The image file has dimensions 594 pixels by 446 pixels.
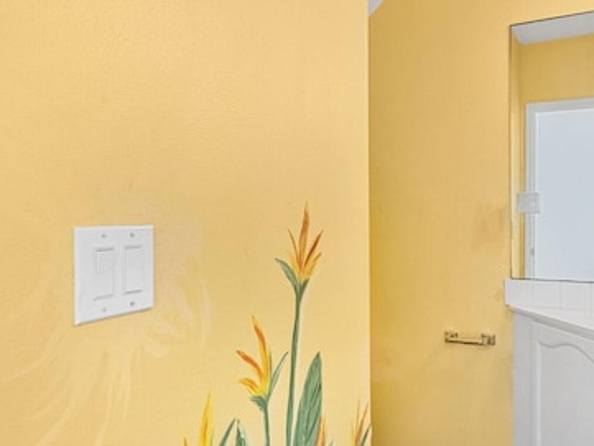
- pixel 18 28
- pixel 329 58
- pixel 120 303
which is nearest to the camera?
pixel 18 28

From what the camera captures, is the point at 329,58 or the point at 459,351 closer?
the point at 329,58

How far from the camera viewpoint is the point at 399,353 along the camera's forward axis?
2.46m

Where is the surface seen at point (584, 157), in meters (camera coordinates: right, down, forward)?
(1.28, -0.29, 2.02)

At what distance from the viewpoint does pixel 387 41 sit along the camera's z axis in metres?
2.47

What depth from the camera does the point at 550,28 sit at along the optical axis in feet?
6.73

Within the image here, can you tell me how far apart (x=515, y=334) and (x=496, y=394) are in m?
0.30

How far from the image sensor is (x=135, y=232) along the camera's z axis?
2.17 feet

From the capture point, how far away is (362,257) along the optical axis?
47.6 inches

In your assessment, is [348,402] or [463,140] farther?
[463,140]

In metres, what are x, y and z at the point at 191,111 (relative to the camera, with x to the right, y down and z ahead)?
(-0.15, -0.17, 0.74)

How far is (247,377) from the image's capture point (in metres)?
0.85

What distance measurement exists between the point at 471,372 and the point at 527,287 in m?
0.49

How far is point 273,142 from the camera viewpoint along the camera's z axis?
0.91 meters

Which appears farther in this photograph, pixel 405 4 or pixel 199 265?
pixel 405 4

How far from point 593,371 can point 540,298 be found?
461 mm

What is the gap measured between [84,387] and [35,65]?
1.21 ft

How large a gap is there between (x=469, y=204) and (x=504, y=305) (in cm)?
49

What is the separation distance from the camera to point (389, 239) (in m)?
2.49

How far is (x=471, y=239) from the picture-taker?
87.8 inches

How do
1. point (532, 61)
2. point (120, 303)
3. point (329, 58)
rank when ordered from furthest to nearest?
point (532, 61)
point (329, 58)
point (120, 303)

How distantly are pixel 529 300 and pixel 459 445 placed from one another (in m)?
0.78

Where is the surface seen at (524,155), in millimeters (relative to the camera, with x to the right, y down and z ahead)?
(1049, -311, 2132)
